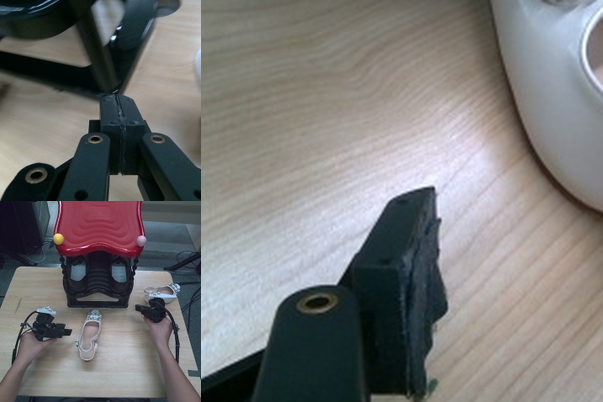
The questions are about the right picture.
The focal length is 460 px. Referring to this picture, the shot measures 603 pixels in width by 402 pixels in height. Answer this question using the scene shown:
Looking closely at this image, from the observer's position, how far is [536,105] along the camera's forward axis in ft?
0.51

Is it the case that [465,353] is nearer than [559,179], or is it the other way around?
[465,353]

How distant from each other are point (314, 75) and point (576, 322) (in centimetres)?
12.1

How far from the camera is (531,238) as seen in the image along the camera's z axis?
0.15 m

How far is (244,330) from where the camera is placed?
12.9 cm

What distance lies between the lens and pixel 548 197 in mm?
163

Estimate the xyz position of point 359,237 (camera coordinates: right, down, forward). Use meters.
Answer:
(-0.012, 0.011, 0.144)

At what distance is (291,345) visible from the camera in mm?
65

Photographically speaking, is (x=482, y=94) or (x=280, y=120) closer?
(x=280, y=120)

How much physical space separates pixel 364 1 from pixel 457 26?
0.04m

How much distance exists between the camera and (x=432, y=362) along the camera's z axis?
0.435 ft

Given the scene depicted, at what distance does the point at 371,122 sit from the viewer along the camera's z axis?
0.16m

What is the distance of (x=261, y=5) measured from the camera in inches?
6.79

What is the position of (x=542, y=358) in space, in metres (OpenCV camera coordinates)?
(0.044, 0.050, 0.138)

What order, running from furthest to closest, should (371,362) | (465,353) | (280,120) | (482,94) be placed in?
(482,94) → (280,120) → (465,353) → (371,362)

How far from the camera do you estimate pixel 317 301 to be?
0.247ft

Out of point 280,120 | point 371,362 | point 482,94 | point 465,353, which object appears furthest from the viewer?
point 482,94

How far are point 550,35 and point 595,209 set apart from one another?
0.201 ft

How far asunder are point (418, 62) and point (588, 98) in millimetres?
67

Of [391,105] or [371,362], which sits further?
[391,105]

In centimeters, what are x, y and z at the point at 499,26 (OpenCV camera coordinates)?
(3.7, -6.6, 17.2)

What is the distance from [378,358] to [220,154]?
94 mm
